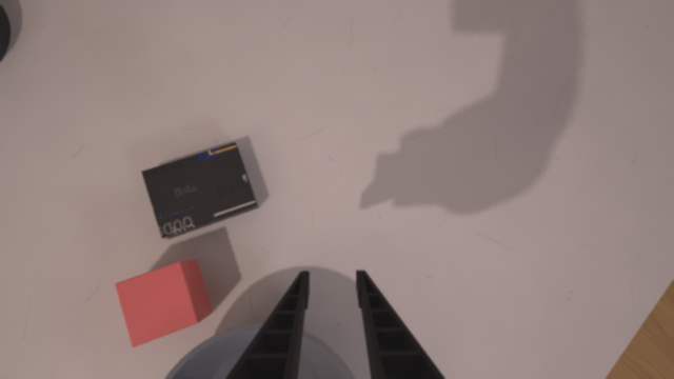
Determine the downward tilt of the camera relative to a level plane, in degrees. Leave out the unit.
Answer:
78
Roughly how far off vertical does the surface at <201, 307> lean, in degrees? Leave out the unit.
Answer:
0
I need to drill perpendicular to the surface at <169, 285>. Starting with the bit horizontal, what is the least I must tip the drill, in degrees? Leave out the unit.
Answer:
90
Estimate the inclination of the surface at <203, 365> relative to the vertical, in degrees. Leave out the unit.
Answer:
27
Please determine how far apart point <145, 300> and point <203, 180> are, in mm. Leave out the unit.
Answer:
84
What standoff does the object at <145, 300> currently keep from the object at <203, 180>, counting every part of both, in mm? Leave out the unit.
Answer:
20
